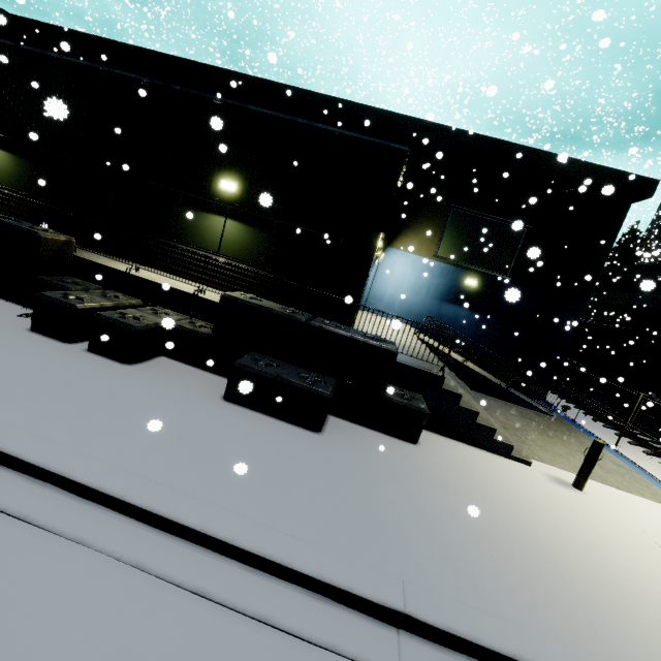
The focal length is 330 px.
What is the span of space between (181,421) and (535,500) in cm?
651

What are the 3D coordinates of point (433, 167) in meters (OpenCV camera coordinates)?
(5.05, -7.99, 16.23)

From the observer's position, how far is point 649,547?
5.78 metres

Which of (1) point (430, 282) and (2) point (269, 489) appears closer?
(2) point (269, 489)

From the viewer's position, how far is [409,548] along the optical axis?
160 inches

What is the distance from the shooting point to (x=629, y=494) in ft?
25.8

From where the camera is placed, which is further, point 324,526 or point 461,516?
point 461,516

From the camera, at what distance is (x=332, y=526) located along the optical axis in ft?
13.3

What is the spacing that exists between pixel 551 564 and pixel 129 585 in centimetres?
521

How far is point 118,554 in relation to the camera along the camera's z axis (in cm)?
317

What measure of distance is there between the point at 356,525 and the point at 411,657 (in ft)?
4.33

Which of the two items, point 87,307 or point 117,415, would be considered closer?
point 117,415

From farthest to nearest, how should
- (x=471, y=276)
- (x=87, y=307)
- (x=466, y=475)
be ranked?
1. (x=471, y=276)
2. (x=87, y=307)
3. (x=466, y=475)

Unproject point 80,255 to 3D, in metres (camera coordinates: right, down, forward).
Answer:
(-6.60, -1.97, 8.70)

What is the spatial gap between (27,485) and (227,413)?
9.02ft

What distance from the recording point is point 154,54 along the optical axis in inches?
647

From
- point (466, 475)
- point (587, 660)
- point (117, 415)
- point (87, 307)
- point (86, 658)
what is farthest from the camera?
point (87, 307)

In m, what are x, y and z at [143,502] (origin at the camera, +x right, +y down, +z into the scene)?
(-2.01, 1.84, 3.54)

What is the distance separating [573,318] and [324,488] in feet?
53.8

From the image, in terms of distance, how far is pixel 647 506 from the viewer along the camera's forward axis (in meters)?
7.46

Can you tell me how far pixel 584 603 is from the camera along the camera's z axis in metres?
4.06

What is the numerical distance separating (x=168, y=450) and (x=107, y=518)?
42.8 inches

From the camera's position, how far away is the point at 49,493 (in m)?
3.55
